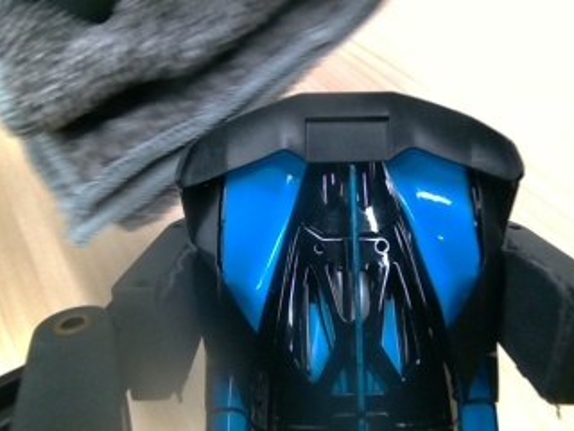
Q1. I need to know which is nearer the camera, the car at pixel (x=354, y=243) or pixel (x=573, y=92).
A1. The car at pixel (x=354, y=243)

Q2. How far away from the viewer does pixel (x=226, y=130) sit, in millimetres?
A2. Approx. 77 mm

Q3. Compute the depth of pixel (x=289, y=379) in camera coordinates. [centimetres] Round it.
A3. Approx. 7 cm

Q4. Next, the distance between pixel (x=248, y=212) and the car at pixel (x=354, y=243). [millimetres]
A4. Approx. 21 mm

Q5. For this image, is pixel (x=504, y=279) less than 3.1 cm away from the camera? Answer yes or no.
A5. No

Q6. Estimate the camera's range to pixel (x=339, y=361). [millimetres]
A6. Approx. 73 mm

